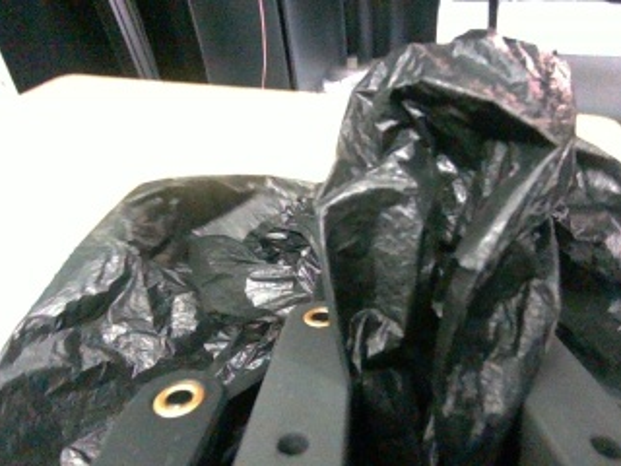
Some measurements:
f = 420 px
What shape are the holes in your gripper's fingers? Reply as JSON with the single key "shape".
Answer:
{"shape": "round"}
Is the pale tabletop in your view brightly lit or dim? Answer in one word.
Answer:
Bright
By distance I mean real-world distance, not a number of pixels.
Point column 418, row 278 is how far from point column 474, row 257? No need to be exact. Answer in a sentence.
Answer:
I'd say 0.01 meters.
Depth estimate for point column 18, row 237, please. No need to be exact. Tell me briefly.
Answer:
0.39 meters.
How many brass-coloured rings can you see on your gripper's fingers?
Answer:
I can see two brass-coloured rings.
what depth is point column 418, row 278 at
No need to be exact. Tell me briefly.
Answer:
Somewhere near 0.06 meters.
